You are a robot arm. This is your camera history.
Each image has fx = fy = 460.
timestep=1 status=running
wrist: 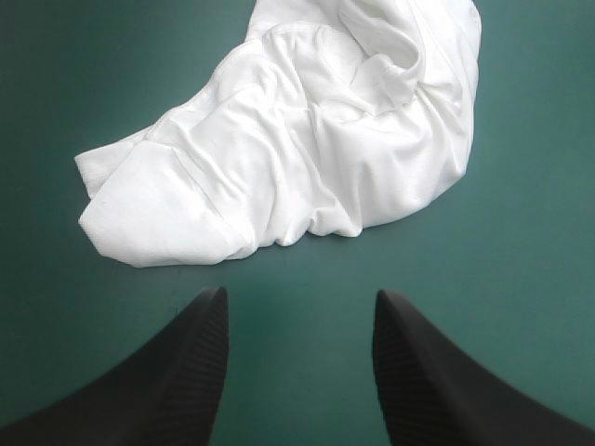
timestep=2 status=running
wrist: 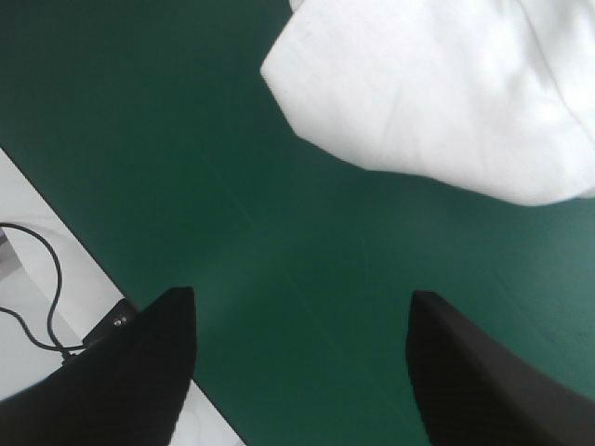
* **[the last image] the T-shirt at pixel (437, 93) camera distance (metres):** 0.153
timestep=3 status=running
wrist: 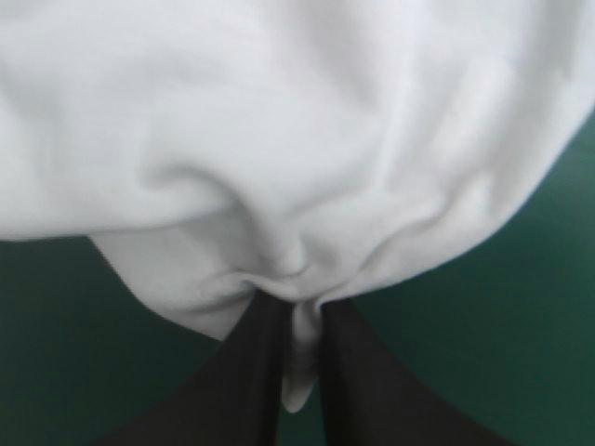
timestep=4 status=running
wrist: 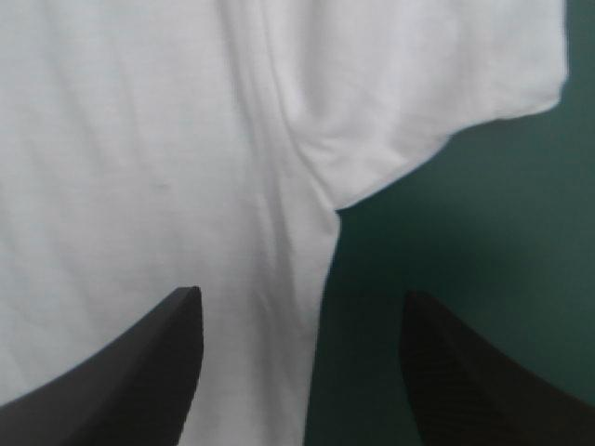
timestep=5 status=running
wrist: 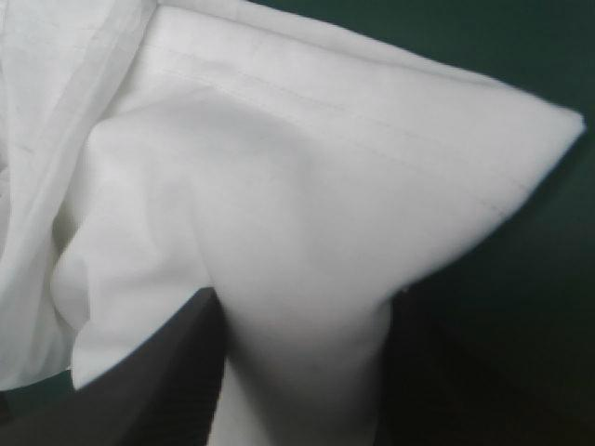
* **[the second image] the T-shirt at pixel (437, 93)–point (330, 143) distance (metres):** 0.041
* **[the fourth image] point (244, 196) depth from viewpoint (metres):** 0.143
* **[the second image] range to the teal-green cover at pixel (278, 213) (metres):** 0.201
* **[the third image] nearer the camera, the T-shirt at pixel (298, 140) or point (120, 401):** T-shirt at pixel (298, 140)
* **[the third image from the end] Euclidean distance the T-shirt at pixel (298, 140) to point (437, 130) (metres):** 0.031
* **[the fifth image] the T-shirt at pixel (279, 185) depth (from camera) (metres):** 0.110
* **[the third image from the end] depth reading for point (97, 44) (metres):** 0.098
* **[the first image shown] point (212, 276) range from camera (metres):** 0.334
